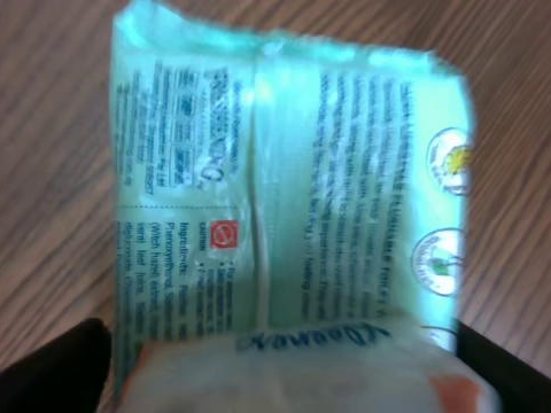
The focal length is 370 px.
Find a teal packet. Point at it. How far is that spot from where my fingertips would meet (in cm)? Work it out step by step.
Where the fingertips would meet: pixel (261, 339), depth ≈ 9.5 cm
Teal packet: pixel (290, 137), depth ≈ 6.7 cm
Ahead = object depth - fingertip depth = 6.7 - 9.5 = -2.8 cm
Right of the fingertips ≈ 0.5 cm
Down from the fingertips ≈ -4.6 cm
Straight-line distance = √(ahead² + right² + down²) = √((-2.8)² + 0.5² + (-4.6)²) = 5.4 cm
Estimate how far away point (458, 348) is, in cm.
7.6
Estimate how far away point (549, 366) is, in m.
0.20
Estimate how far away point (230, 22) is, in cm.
17.6
